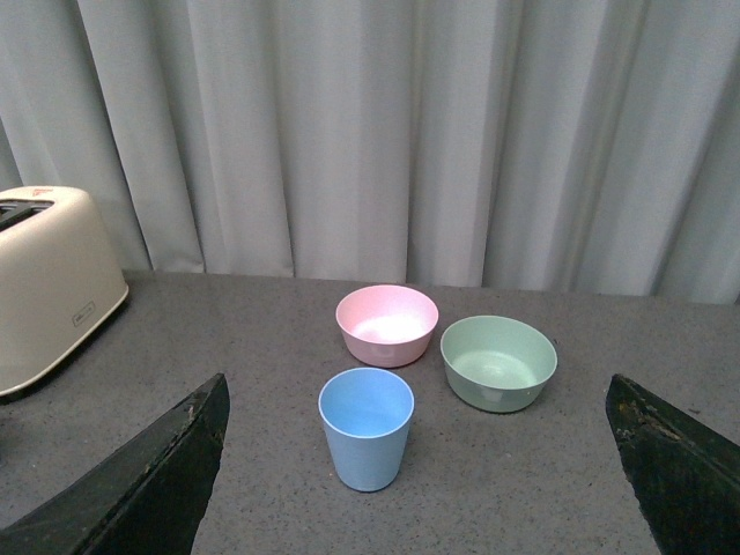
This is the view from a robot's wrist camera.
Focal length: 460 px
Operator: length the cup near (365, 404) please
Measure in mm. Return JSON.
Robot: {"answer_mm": 100}
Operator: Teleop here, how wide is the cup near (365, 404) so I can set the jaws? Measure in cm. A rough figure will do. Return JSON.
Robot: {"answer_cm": 6}
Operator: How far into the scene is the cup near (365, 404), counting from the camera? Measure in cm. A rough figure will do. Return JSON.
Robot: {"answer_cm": 41}
